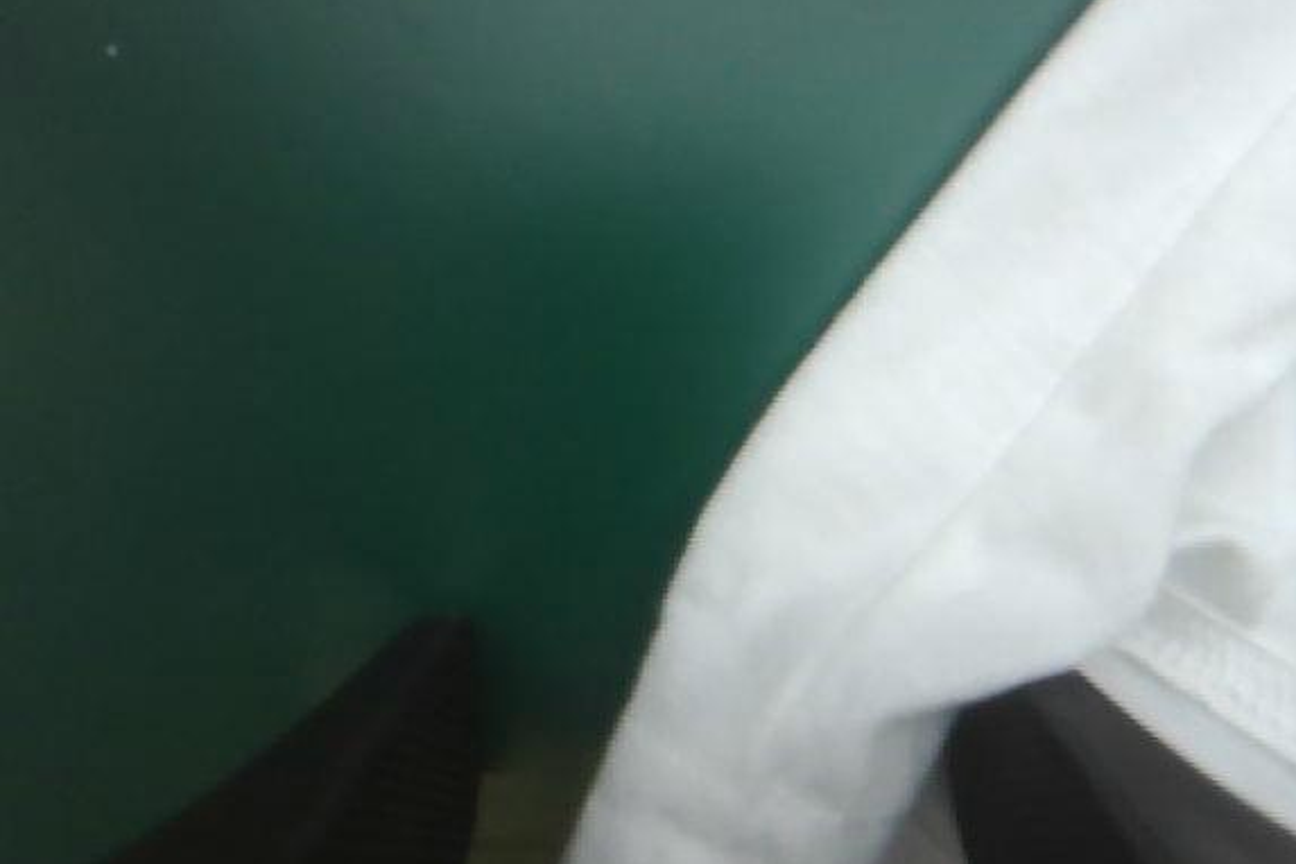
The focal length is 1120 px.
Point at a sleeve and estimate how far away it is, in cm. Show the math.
Position in the image: (942, 516)
Edge pixels: (845, 310), (1167, 551)
Apparent span = sqrt((1167 - 845)**2 + (551 - 310)**2) = 402 px
Physical span ~ 3.8 cm
Distance from the camera = focal length * physical span / apparent span = 1120 * 3.8 / 402 = 10.6 cm
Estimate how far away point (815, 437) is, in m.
0.10
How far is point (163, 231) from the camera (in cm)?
10.3
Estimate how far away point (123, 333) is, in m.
0.10
